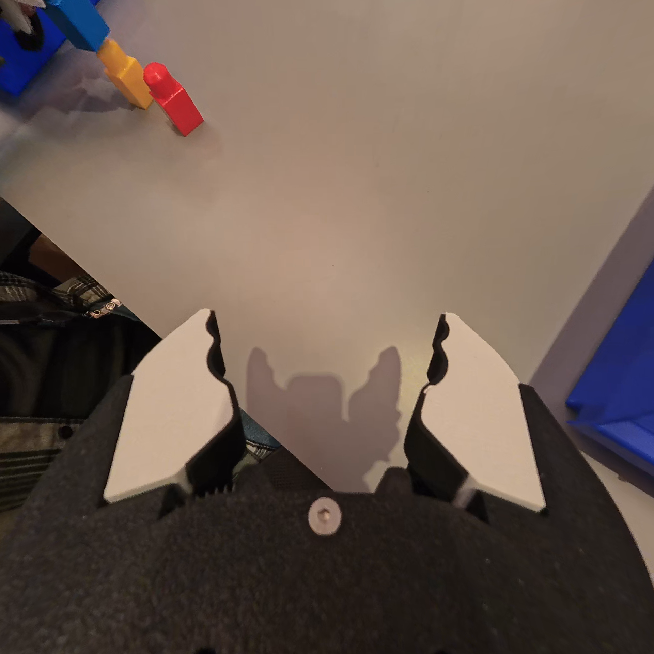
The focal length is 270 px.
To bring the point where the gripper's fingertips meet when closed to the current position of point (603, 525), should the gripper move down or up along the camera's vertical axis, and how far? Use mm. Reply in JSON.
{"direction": "down", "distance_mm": 47}

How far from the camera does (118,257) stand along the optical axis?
1.014ft

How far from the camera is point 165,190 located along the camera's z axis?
0.320 m

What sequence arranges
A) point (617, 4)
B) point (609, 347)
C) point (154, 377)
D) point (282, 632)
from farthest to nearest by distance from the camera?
point (617, 4)
point (609, 347)
point (154, 377)
point (282, 632)

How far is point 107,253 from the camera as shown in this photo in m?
0.313

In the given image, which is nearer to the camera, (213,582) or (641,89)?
(213,582)

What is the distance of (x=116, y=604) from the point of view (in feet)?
0.129

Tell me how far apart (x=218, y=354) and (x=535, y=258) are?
26.5 centimetres

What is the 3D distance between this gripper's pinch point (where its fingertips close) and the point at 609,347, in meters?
0.211

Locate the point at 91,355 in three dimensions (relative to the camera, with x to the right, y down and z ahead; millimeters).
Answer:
(-258, 31, 301)

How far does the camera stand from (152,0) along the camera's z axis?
403 mm

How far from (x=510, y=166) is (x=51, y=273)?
0.732 meters

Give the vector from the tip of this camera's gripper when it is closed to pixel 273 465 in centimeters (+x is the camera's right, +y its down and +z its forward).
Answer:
(-5.4, 14.9, 13.3)

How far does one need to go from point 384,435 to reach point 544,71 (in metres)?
0.384

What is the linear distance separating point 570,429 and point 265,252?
11.69 inches

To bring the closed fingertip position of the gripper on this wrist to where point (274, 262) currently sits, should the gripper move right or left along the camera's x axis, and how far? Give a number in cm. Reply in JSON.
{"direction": "left", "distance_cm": 5.3}

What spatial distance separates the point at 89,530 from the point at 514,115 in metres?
0.397

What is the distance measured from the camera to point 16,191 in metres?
0.361

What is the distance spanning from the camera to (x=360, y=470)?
22.0cm

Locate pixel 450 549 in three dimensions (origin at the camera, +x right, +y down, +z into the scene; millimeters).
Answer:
(20, 37, 45)

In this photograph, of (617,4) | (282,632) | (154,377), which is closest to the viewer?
(282,632)

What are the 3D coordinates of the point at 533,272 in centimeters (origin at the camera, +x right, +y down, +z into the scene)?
(17.5, -4.6, 23.2)

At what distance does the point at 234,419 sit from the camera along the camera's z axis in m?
0.071

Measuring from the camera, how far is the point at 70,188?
1.134 ft

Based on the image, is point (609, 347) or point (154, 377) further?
point (609, 347)

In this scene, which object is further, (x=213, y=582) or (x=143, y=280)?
(x=143, y=280)

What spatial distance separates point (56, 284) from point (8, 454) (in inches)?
17.09
